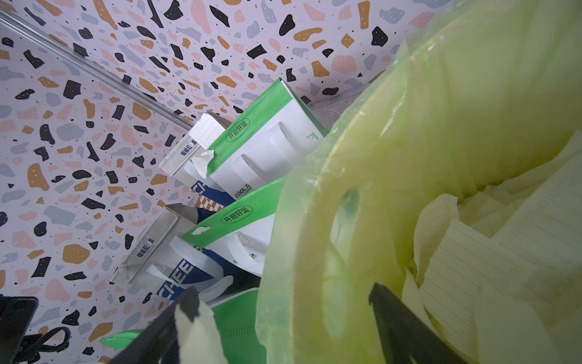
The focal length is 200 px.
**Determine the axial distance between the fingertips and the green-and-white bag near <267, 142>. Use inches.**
9.7 in

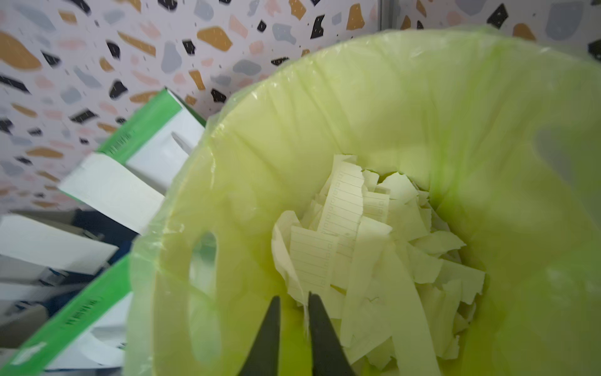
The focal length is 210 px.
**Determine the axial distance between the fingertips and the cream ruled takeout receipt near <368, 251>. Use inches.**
4.9 in

